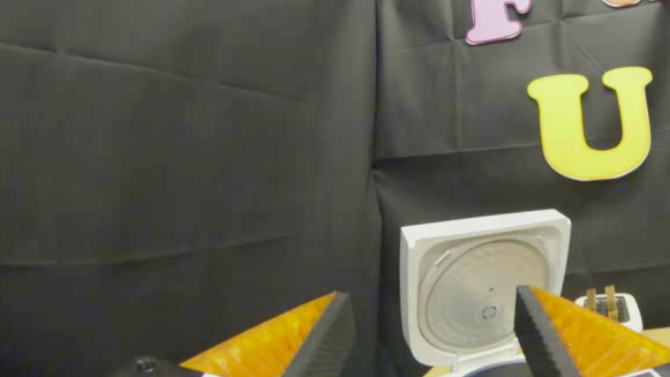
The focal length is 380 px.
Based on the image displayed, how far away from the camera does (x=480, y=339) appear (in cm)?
50.6

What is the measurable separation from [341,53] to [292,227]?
0.674 meters

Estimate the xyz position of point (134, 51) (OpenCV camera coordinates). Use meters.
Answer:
(-0.442, -0.291, 0.644)

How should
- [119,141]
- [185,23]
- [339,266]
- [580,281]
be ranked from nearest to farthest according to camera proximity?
[119,141] → [185,23] → [580,281] → [339,266]

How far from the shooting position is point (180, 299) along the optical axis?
733 mm

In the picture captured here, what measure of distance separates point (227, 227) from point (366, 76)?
794 mm

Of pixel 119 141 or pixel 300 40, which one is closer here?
pixel 119 141

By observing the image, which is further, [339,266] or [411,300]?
[339,266]

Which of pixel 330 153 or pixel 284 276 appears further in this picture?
pixel 330 153

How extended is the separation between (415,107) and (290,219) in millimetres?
579

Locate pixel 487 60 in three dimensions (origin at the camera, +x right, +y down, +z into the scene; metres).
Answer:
(0.461, -0.447, 0.999)

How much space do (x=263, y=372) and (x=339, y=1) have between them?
1.339 meters

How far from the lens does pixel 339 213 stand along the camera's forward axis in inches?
45.05

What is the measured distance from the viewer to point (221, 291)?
0.816m

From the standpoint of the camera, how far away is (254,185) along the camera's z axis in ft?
2.979

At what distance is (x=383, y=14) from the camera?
1.293 meters

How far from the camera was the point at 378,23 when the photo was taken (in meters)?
1.302

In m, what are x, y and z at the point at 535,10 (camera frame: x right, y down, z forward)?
(0.602, -0.621, 0.886)

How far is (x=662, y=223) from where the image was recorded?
0.650m

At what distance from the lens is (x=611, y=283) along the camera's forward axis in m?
0.746

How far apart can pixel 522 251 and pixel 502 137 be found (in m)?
0.599

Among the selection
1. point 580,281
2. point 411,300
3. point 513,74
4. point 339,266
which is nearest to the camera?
point 411,300

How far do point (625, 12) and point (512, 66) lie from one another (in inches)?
16.16
